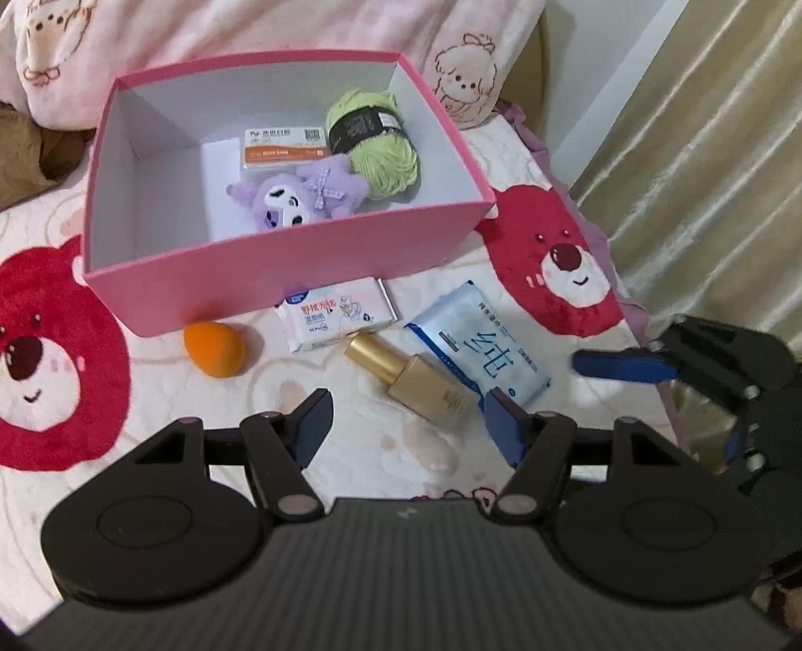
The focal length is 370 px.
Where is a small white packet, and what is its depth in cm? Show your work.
Position in the image: (316, 317)
Edges: (284, 327), (388, 297)
Span in the image = sqrt((388 - 284)**2 + (327 - 297)**2) = 108 px
Actual span ~ 8.8 cm
Depth = focal length * actual span / span in the image = 370 * 8.8 / 108 = 30.1 cm
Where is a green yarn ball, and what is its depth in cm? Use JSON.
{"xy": [385, 159], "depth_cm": 30.3}
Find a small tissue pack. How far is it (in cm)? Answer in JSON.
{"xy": [460, 326], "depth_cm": 32.4}
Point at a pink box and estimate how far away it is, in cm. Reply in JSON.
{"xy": [174, 254], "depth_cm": 17.1}
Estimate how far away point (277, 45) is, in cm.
29.5
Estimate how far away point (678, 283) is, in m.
0.61
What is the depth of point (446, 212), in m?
0.26
